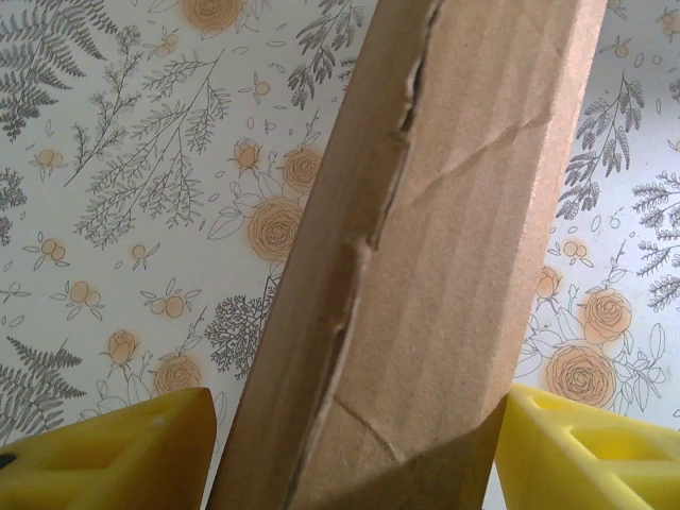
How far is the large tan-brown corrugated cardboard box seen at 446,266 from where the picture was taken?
~0.079 m
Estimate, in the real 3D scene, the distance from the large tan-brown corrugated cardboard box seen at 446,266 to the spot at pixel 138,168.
~0.249 m
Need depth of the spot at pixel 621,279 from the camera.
~0.242 m
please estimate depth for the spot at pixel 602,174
~0.254 m
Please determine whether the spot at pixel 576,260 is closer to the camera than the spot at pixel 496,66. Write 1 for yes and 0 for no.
0
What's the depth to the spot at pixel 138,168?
~0.267 m
